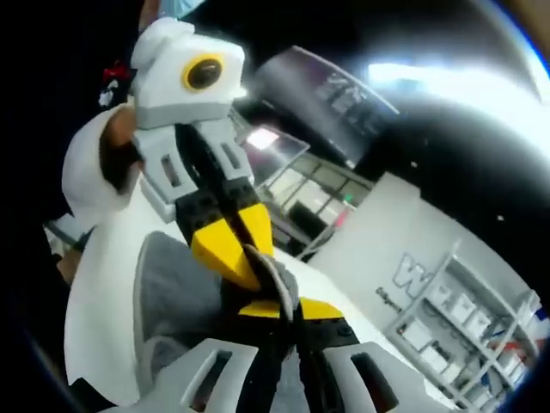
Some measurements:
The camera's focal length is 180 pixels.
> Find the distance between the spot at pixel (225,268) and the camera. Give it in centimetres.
9.0
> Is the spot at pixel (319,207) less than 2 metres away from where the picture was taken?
no
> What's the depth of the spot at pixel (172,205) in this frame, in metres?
0.087
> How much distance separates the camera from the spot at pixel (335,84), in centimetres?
59.2
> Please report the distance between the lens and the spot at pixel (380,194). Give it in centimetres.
288.8
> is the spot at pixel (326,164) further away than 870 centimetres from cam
no
